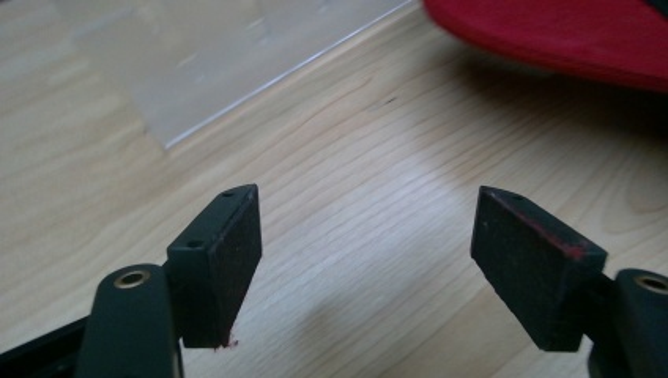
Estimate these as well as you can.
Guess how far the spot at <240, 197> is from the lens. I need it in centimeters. About 9.5 centimeters.
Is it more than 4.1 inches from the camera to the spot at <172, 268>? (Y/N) N
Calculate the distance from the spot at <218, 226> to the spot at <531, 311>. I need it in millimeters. 77 millimeters
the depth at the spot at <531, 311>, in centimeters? About 8.1 centimeters.
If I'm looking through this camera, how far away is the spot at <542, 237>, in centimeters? It's about 7.7 centimeters away.
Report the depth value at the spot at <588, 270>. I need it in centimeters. Looks like 7.0 centimeters.
